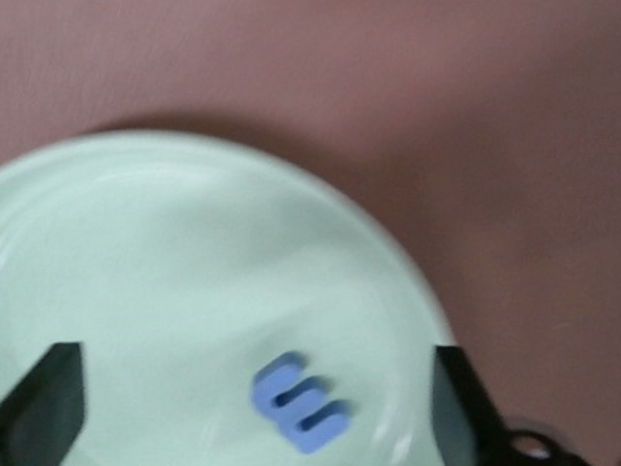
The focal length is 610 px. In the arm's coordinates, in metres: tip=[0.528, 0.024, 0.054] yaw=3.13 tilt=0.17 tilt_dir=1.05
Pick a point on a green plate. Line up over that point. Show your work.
Green plate: at (21, 253)
Going straight down, the gripper lands at: (279, 288)
Error right in the picture ~ -0.093 m
Error up in the picture ~ 0.013 m
Picture right, in the arm's axes = (cos(yaw), sin(yaw)) = (cos(3.13), sin(3.13)) = (-1.000, 0.012)
Picture up, in the arm's axes = (-sin(yaw), cos(yaw)) = (-0.012, -1.000)
Move = error right * picture right + error up * picture up = -0.093 * (-1.000, 0.012) + 0.013 * (-0.012, -1.000) = (0.093, -0.014) m
Goal = tip + move = (0.528, 0.024) + (0.093, -0.014) = (0.621, 0.010) m
Length of the move = sqrt(0.093**2 + (-0.014)**2) = 0.094 m
Lined up before the move (within 0.02 m)? 0.094 >= 0.02, so no
